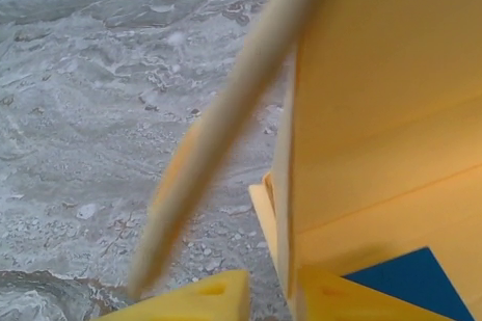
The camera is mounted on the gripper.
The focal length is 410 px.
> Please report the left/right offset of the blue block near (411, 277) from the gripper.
1.6 in to the right
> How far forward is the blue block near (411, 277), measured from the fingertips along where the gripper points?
Roughly 0.7 in
